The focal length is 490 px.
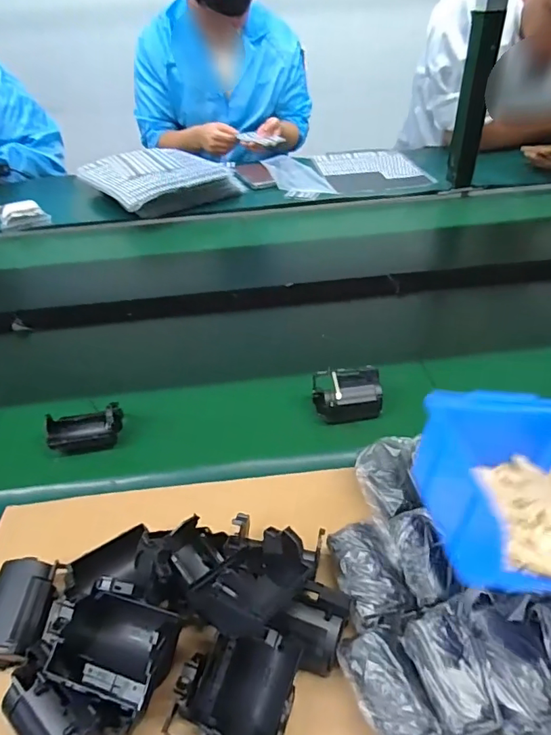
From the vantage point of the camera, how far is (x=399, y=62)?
2.20 metres

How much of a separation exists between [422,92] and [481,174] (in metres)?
0.34

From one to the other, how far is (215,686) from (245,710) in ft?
0.08

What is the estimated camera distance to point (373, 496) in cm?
39.8

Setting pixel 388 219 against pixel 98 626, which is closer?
pixel 98 626

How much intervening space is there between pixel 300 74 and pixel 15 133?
794 millimetres

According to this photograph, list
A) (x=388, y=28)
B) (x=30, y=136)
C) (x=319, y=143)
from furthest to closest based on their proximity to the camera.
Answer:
(x=319, y=143)
(x=388, y=28)
(x=30, y=136)

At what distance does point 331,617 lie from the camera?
1.082 feet

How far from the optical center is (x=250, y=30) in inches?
51.37

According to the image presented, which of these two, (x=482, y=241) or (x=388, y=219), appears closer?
(x=388, y=219)

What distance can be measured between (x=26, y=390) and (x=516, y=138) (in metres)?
1.25

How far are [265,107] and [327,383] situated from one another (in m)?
1.18

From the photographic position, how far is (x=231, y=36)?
1276mm

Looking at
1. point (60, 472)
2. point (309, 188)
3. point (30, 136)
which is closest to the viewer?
point (60, 472)

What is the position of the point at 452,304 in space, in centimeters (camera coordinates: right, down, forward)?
(40.7, -14.4, 112.5)

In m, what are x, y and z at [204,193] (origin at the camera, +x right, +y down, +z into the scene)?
(-0.146, -0.359, 1.011)

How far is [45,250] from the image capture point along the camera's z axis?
37.98 inches

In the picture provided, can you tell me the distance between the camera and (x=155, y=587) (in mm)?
332

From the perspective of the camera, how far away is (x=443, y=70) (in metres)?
1.14

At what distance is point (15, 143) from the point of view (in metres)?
1.26

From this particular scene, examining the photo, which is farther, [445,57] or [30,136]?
[30,136]

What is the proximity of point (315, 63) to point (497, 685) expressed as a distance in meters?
2.61

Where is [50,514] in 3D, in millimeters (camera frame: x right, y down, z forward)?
(-206, 134, 448)
